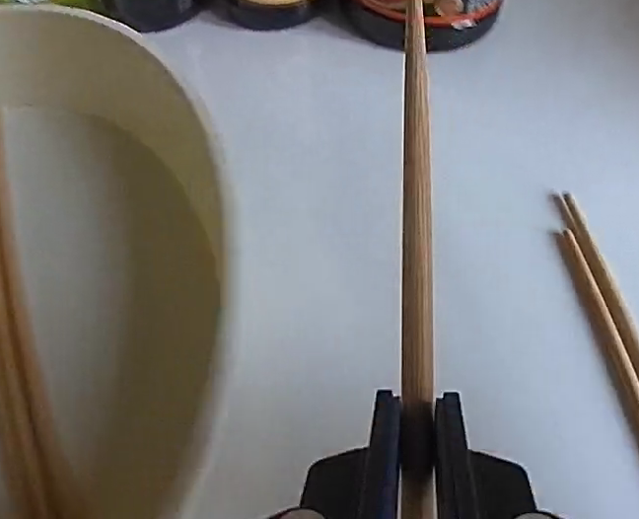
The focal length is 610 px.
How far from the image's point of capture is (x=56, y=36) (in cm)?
24.3

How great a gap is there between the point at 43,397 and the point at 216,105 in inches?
6.92

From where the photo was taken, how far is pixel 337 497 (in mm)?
88

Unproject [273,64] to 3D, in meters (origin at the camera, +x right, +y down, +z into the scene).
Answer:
(-0.028, -0.109, 0.329)

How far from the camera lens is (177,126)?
8.99 inches

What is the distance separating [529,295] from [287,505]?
138 millimetres

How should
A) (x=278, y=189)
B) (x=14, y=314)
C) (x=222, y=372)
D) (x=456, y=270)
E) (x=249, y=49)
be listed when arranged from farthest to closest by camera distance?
(x=249, y=49)
(x=278, y=189)
(x=456, y=270)
(x=14, y=314)
(x=222, y=372)

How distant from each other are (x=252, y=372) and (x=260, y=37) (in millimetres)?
203

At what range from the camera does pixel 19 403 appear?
20.5 cm

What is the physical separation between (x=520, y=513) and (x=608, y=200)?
0.246 meters

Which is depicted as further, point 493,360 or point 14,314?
point 493,360

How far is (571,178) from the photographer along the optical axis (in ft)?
0.951

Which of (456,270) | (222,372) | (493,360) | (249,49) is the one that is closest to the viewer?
(222,372)

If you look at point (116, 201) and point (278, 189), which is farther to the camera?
point (278, 189)

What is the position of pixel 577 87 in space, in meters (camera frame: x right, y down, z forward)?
(0.150, -0.103, 0.324)

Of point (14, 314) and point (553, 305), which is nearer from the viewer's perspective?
point (14, 314)

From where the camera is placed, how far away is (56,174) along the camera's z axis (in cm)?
26.1

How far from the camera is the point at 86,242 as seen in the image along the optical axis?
24.3 centimetres

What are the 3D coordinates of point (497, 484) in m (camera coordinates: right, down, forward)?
(0.027, 0.035, 0.087)

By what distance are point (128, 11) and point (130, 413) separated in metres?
0.239

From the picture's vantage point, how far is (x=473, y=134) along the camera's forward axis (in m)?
0.303

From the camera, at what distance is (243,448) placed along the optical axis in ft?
0.742
